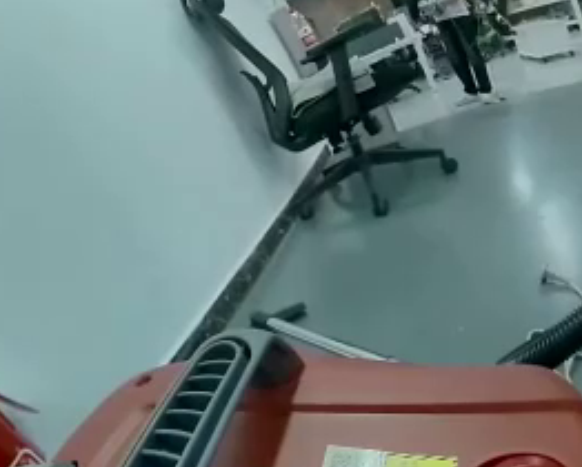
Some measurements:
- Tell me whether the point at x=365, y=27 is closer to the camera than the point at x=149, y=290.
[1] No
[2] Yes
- [1]
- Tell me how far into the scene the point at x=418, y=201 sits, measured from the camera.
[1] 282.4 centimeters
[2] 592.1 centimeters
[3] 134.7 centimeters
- [3]
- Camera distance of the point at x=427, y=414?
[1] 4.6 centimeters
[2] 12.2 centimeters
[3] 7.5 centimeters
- [2]
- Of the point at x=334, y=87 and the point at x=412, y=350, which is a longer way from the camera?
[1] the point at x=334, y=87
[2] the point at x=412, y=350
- [1]
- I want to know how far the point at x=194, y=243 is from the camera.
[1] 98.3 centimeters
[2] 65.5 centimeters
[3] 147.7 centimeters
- [1]
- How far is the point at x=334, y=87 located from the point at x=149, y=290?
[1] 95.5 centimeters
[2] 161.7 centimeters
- [1]
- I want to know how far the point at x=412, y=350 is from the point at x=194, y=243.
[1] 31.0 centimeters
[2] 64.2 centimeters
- [2]
